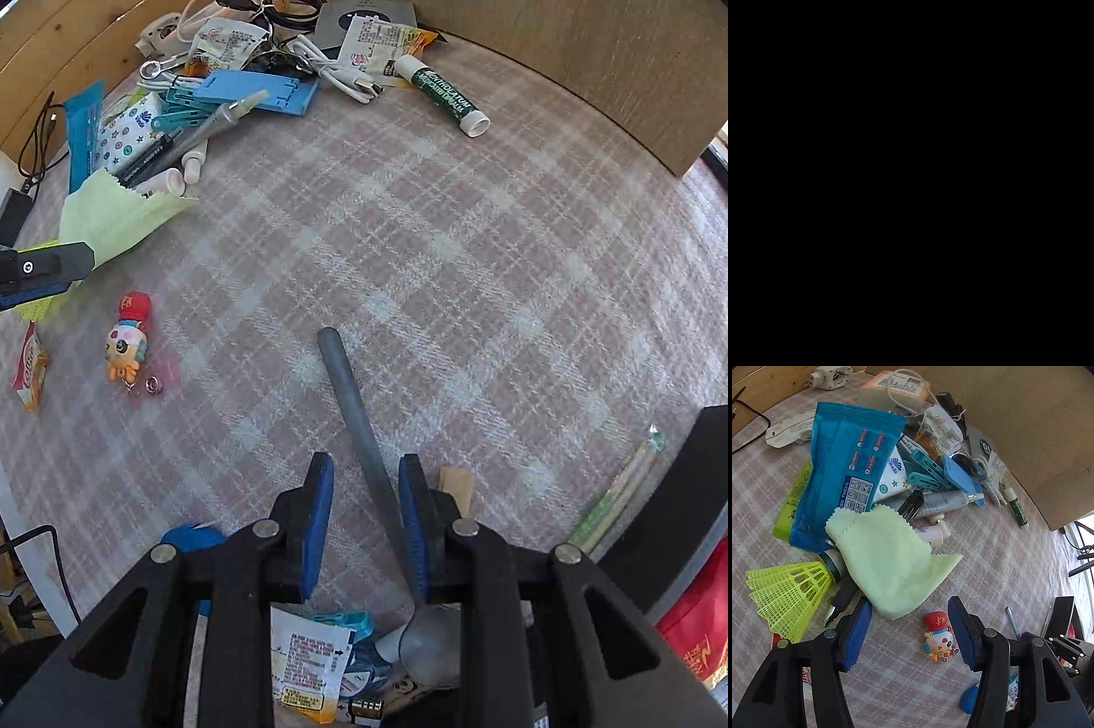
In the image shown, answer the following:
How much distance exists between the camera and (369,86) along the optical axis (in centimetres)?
14.5

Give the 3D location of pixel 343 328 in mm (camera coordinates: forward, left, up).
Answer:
(143, 8, 15)

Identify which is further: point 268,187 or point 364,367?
point 268,187

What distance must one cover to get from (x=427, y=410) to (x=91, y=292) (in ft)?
0.738

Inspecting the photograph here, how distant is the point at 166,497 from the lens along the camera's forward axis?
0.480ft

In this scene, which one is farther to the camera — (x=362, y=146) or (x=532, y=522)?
(x=362, y=146)

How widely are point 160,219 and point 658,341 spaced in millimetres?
266

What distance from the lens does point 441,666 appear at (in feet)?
0.362

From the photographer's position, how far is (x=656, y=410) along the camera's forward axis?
115 mm

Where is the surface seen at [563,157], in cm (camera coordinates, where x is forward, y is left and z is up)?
(13.9, -10.8, 11.3)

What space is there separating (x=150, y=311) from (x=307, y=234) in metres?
0.097

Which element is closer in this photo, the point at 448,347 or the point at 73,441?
the point at 448,347

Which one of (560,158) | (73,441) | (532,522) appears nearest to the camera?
(532,522)

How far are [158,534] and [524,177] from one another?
265mm

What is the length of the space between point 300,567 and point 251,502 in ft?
0.279

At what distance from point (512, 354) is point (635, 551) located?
10.4cm

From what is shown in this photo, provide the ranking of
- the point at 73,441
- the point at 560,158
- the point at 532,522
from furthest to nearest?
the point at 73,441, the point at 560,158, the point at 532,522

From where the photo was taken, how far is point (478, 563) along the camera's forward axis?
64mm

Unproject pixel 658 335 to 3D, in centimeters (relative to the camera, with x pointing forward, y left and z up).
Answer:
(12.0, -14.0, 1.5)

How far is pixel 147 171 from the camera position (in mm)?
166

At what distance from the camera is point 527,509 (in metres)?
0.120

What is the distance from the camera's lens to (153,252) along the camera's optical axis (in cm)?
17.0

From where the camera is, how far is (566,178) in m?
0.138
